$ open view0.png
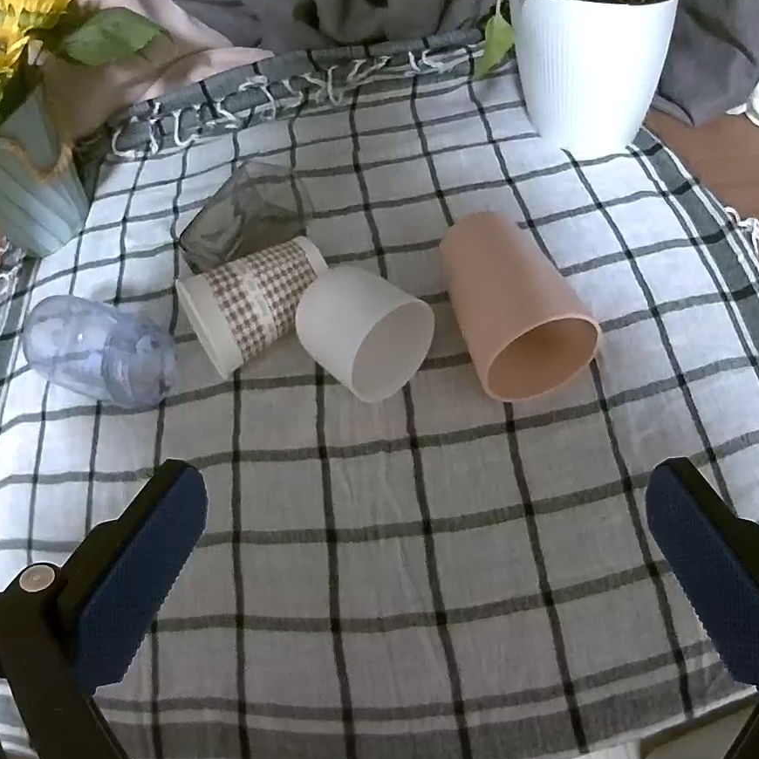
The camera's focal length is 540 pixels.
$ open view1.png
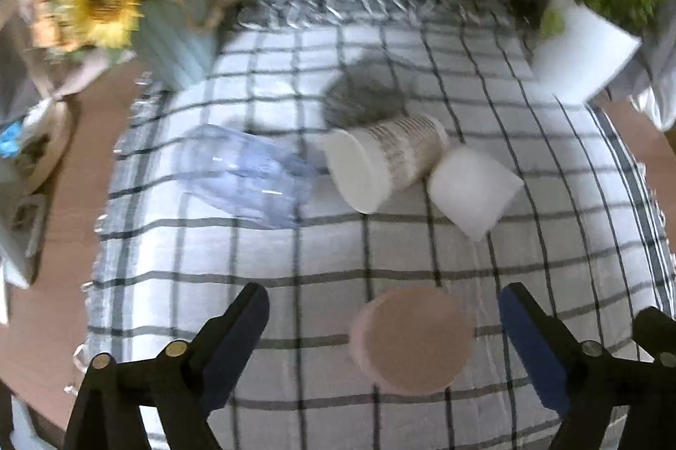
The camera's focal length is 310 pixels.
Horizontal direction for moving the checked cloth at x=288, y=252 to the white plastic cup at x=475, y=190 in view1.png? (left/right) Right
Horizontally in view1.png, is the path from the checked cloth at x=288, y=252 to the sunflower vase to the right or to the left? Left
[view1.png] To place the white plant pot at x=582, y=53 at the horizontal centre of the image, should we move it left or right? Left
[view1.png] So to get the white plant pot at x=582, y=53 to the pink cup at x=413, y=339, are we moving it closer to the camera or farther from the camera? Closer
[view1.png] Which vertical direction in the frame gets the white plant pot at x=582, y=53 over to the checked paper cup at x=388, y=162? Down
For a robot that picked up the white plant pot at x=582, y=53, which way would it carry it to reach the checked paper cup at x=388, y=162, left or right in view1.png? Left
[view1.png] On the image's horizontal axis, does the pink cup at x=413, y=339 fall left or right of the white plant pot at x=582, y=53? Left
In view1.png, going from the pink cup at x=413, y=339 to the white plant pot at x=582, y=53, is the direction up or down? Up
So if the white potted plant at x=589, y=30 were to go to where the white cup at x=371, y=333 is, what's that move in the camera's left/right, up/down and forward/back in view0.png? Left by 5.8 inches, then down by 8.5 inches, then back by 1.7 inches
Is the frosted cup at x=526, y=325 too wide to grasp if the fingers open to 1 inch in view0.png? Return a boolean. True
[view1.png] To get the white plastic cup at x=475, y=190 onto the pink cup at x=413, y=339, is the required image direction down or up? Down
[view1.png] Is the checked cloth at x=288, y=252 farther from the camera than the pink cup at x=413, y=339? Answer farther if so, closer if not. Farther
